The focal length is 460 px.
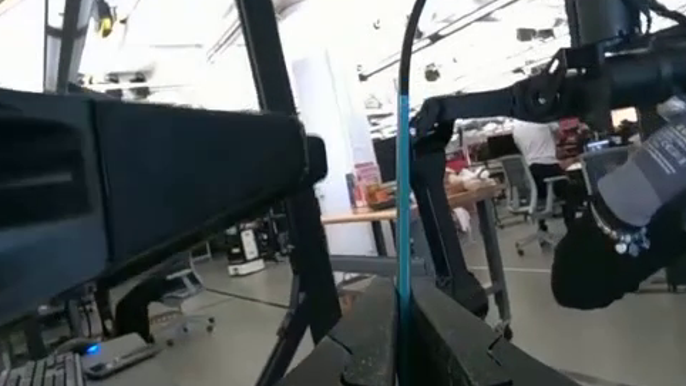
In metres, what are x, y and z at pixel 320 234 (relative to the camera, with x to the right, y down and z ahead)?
(-0.027, 0.051, 0.568)

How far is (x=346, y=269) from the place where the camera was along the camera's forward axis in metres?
3.091

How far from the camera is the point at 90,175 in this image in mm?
88

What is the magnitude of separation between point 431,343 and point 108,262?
6.2 cm

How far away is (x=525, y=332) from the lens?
9.227ft

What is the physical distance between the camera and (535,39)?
4811 mm

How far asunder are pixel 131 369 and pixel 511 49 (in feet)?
15.975

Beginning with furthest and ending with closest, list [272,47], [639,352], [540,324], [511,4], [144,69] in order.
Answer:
[144,69]
[511,4]
[540,324]
[639,352]
[272,47]

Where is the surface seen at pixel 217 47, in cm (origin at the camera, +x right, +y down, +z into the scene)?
(-143.1, -164.9, 538.4)

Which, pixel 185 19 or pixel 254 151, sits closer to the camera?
pixel 254 151

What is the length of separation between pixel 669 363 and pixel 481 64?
3.591 m

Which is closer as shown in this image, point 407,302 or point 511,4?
point 407,302

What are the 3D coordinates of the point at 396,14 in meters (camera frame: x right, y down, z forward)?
(0.546, -1.804, 4.759)

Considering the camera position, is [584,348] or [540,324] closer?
[584,348]

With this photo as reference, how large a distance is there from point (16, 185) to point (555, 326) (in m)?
3.183

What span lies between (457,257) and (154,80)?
550.6 cm

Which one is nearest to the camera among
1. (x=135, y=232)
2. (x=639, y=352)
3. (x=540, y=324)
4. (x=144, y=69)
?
(x=135, y=232)

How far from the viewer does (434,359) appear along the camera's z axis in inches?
2.91

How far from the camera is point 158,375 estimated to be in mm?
912

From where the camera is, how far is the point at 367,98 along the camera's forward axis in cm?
498.5

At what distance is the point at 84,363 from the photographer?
1.063m

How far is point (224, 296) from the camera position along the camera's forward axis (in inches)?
206.87
